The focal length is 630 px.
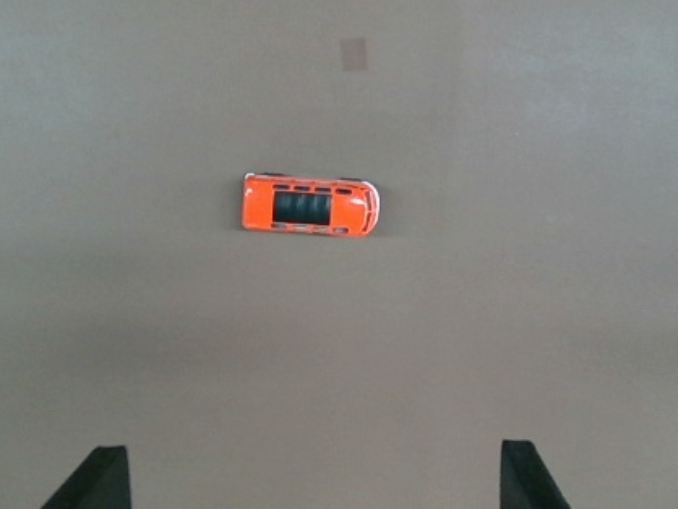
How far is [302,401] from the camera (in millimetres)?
636

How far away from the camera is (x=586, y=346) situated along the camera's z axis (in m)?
0.622

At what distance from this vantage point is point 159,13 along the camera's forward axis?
1.869ft

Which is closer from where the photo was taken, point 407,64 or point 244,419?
point 407,64

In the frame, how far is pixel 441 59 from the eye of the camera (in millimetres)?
574

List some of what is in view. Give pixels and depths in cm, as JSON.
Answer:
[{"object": "bus", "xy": [307, 206], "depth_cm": 54.7}]

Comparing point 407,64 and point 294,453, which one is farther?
point 294,453

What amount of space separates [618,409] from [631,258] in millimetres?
155

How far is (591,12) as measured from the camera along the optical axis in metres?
0.564

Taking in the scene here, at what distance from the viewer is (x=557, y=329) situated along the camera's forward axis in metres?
0.619

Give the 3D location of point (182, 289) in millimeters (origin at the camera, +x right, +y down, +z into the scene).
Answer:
(-151, 33, 617)

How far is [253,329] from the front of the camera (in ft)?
2.046

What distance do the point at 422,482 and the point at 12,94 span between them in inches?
21.61

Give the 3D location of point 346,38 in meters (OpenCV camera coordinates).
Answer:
(0.007, -0.201, 0.572)

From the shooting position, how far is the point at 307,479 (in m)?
0.651

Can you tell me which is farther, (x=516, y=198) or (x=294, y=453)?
(x=294, y=453)

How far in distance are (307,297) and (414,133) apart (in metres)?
0.188

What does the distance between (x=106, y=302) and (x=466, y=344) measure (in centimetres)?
35.4
